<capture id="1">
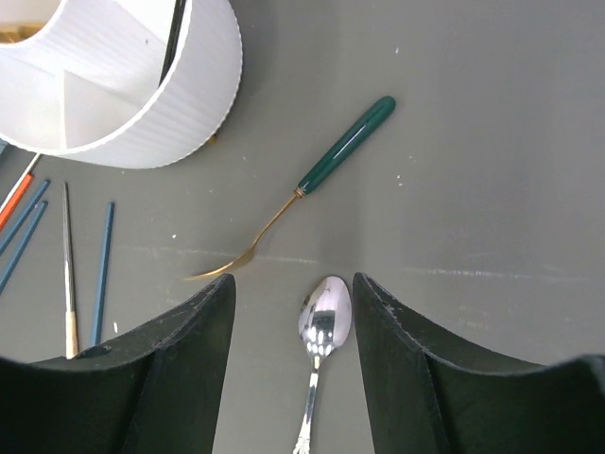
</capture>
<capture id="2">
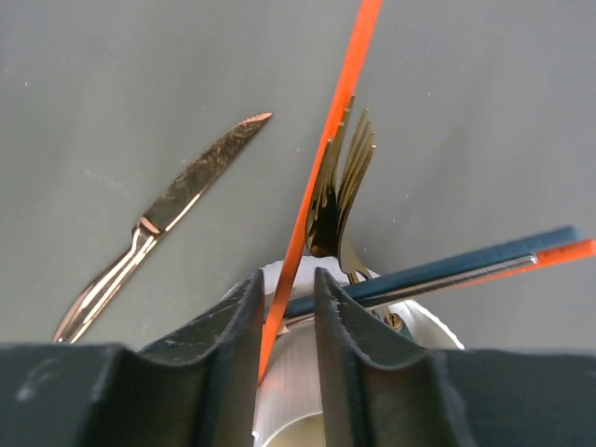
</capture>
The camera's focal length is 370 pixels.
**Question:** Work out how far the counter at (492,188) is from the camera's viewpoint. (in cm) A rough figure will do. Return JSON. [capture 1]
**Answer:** {"answer_cm": 23}

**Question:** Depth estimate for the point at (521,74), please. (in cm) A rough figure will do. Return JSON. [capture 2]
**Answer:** {"answer_cm": 24}

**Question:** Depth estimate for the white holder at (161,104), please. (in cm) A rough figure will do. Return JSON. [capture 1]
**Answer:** {"answer_cm": 18}

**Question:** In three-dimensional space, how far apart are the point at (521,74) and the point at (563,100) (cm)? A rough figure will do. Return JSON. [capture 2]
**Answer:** {"answer_cm": 3}

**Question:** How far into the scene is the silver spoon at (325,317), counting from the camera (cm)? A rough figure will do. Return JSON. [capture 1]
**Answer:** {"answer_cm": 25}

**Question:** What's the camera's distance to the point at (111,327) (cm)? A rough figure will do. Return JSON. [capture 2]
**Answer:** {"answer_cm": 25}

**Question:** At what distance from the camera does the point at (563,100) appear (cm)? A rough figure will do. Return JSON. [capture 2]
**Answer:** {"answer_cm": 25}

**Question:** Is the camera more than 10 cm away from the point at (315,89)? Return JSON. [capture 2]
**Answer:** {"answer": true}

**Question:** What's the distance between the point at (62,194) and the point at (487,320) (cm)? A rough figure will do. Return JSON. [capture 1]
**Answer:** {"answer_cm": 33}

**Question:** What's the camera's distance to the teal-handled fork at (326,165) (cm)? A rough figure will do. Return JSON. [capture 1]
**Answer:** {"answer_cm": 25}

